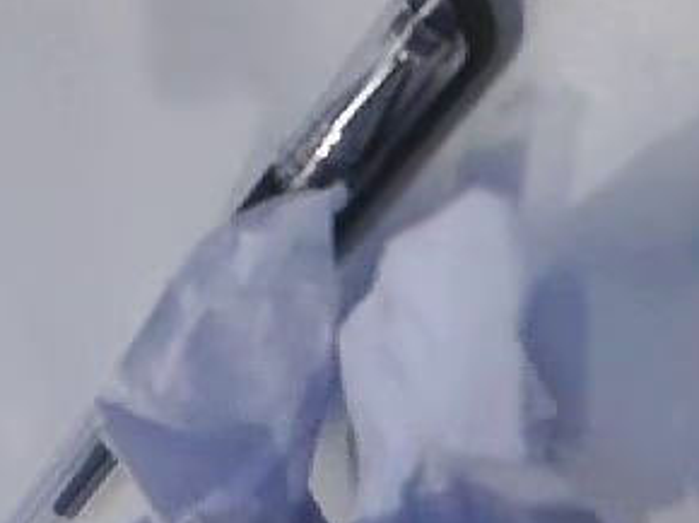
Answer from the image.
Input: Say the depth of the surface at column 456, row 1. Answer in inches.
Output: Maybe 5.5 in.
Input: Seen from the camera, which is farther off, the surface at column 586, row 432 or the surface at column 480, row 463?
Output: The surface at column 586, row 432, I'd say.
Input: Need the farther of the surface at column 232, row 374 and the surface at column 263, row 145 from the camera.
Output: Looks like the surface at column 263, row 145.
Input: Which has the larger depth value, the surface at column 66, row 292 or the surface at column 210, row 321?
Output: That would be the surface at column 66, row 292.
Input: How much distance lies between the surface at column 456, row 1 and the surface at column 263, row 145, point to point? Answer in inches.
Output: My estimate is 1.6 in.
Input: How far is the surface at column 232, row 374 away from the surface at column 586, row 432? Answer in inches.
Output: Straight line: 1.9 in.
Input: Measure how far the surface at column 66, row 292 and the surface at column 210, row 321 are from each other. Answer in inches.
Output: I get 2.6 in.
